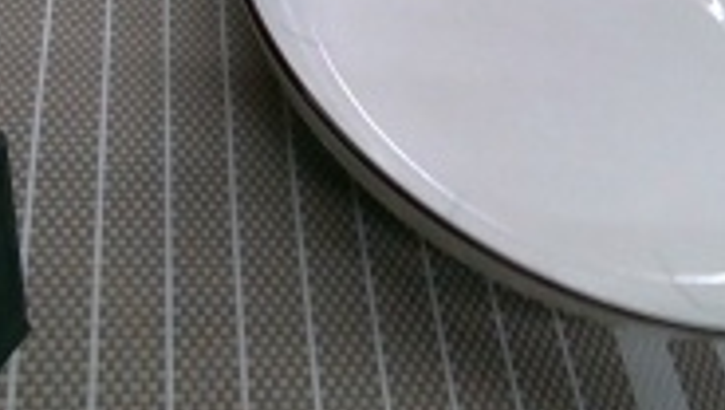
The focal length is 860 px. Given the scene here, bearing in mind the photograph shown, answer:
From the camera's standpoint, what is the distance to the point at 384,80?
0.630 feet

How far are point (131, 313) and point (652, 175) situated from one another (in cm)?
12.3

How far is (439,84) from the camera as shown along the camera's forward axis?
0.197 m

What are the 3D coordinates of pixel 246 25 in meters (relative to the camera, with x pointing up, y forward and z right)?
(0.042, 0.196, -0.027)

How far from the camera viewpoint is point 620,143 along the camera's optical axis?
0.206m

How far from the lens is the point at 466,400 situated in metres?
0.163

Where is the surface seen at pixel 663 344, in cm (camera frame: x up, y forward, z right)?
(-2.8, 18.1, 6.2)

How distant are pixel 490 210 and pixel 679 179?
0.056 meters

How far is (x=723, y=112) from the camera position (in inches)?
8.76

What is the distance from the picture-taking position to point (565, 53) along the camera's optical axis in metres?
0.217

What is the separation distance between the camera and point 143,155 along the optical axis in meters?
0.171

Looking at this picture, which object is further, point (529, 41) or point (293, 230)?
point (529, 41)

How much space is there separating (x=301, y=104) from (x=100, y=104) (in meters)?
0.048

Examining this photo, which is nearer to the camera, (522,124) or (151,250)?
(151,250)

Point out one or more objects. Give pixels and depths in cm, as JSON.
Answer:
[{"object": "plate", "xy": [604, 17], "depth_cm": 22.9}]

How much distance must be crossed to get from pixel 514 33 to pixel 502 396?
0.309ft

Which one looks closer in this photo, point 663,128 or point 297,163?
point 297,163

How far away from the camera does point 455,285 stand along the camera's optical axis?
17.5 centimetres
